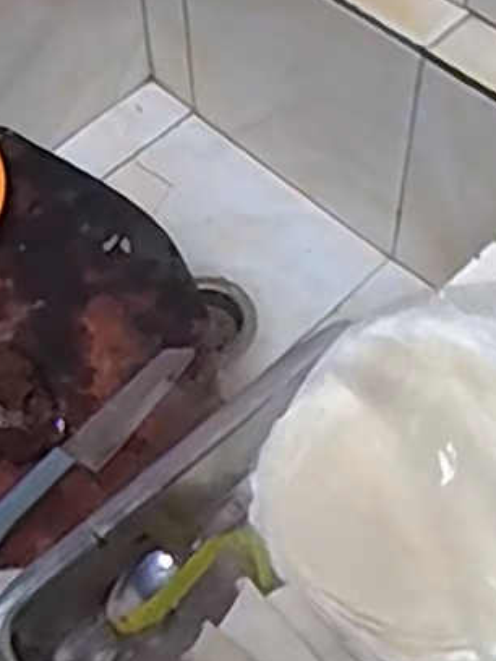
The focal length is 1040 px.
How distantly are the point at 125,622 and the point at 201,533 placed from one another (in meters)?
0.069

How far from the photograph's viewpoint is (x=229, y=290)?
104.9 cm

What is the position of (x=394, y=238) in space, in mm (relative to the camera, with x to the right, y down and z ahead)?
(146, -92, 1037)

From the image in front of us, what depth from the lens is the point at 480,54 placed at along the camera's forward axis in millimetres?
829

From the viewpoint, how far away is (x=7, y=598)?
0.557 m

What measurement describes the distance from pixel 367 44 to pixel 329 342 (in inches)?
14.22

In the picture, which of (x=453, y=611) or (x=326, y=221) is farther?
(x=326, y=221)

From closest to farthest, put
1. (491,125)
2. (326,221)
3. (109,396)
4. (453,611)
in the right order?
(453,611) → (109,396) → (491,125) → (326,221)

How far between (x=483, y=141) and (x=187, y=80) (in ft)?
1.390

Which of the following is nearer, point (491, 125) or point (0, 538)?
point (0, 538)

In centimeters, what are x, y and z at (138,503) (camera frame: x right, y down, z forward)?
(-6.2, 9.7, 59.3)

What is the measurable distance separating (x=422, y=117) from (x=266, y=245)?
26.1cm

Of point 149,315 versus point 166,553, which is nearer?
point 166,553

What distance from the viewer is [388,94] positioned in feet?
2.953

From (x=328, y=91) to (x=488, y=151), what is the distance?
0.188 metres

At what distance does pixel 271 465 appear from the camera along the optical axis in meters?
0.625

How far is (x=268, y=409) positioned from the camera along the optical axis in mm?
624

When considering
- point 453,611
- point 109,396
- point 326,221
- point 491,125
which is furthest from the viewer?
point 326,221

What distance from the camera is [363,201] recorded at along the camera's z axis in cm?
103.6

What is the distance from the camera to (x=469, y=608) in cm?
57.1

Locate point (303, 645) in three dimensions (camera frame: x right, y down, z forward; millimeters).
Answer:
(29, 165, 555)

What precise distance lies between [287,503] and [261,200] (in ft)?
1.756

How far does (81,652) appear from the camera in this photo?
0.579 meters
